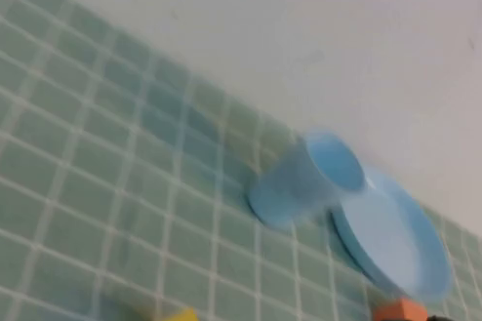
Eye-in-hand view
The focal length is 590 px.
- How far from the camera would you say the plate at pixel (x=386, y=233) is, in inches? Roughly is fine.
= 27
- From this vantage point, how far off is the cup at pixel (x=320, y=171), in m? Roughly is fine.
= 0.50
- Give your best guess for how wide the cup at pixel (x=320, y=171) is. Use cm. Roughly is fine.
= 6
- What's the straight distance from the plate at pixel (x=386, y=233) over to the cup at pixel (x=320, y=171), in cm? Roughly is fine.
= 22
